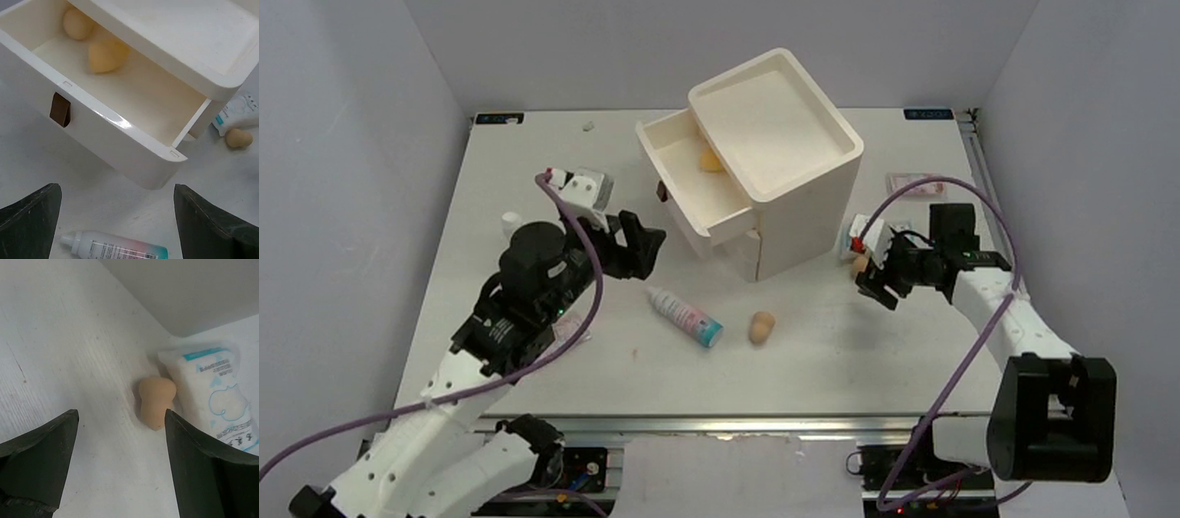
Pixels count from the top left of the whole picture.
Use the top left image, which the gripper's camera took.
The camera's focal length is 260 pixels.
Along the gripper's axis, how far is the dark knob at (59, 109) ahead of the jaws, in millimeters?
128 mm
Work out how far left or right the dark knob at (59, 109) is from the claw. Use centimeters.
left 6.4 cm
